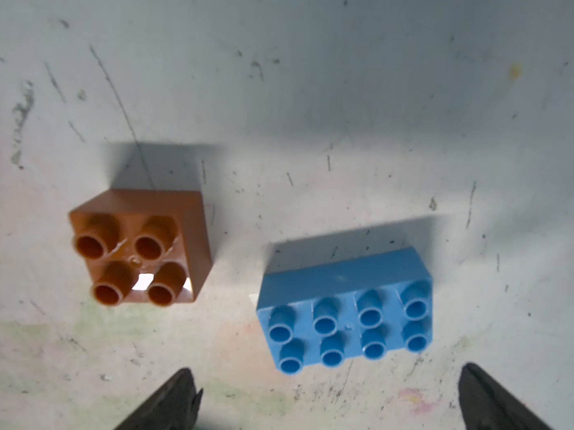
<question>Reading this image like a line of Arabic text, which would you reach first, the brown two-by-two brick at (x=137, y=246) or the light blue two-by-four brick at (x=344, y=310)?</question>
<answer>the light blue two-by-four brick</answer>
<question>If I'm looking into the lens and want the light blue two-by-four brick at (x=344, y=310) moved next to the brown two-by-two brick at (x=137, y=246), do I move it to my left or right?</question>
<answer>right</answer>
